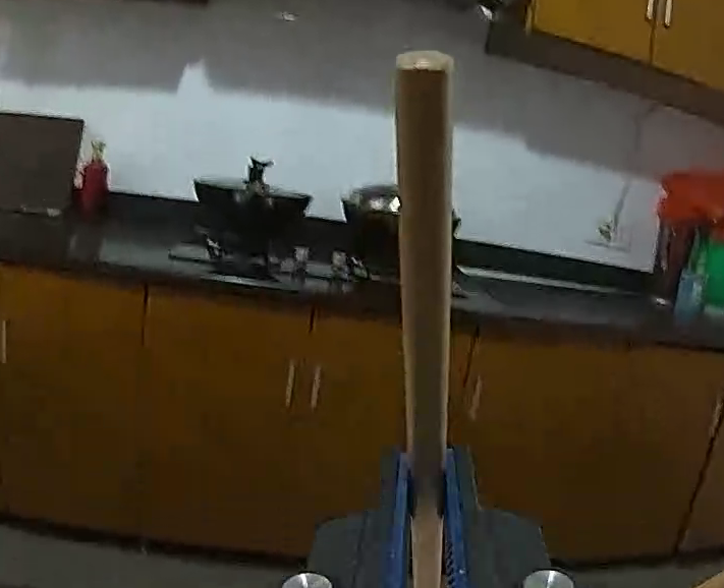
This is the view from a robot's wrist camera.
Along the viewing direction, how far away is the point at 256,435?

Roughly 4.8 feet from the viewpoint.

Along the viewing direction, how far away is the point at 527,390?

Roughly 4.9 feet from the viewpoint.

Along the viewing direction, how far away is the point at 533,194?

Roughly 6.5 feet from the viewpoint.

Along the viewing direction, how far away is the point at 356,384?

Roughly 4.8 feet from the viewpoint.

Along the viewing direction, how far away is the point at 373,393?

Roughly 4.8 feet from the viewpoint.

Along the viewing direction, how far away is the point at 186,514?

Roughly 4.8 feet from the viewpoint.

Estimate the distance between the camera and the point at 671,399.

Estimated at 5.1 feet.

